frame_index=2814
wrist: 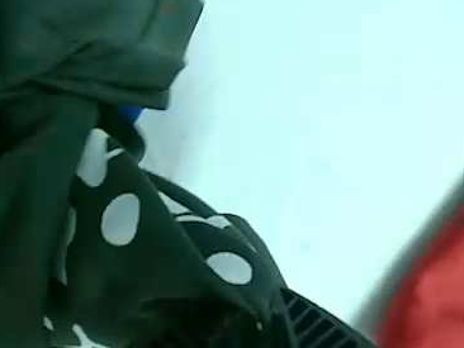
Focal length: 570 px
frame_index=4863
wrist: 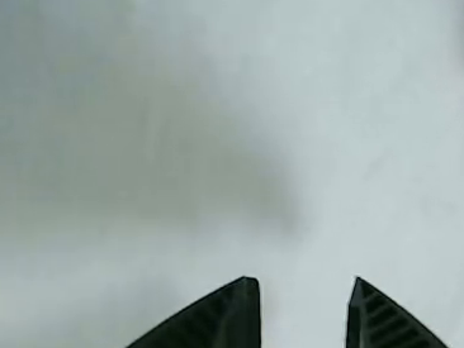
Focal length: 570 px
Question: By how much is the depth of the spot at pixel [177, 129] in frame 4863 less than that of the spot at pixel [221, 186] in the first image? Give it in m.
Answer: 0.126 m

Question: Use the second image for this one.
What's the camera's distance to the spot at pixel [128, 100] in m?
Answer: 0.141 m

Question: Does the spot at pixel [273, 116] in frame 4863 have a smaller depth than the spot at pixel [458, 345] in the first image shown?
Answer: yes

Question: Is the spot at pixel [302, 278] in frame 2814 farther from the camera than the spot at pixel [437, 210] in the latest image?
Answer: yes

